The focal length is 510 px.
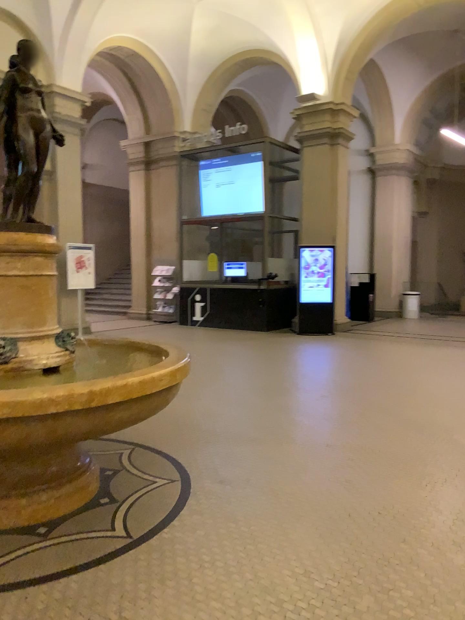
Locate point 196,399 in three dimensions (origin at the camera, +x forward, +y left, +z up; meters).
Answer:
(4.94, 0.34, -0.93)

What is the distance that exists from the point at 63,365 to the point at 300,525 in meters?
1.48

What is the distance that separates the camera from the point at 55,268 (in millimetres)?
2908

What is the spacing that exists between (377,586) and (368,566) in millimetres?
128

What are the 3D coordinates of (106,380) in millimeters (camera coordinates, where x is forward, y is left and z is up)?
(2326, 566, -349)

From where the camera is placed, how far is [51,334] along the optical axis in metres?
2.90

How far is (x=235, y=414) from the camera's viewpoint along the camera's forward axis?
4504 millimetres

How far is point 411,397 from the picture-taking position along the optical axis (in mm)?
4961

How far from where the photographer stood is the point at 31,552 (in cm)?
235

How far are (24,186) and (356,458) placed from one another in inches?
107

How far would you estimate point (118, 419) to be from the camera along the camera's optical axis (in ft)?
8.00

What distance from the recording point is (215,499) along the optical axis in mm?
2881

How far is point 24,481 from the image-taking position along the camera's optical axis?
2.67 metres

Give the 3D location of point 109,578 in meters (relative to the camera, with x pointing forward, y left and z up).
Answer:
(2.14, 0.51, -1.15)

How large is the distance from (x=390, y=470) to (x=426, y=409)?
4.89ft

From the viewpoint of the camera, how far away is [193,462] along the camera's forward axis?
11.2 ft

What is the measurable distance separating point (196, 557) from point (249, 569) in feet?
0.82

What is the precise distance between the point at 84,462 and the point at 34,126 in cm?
192
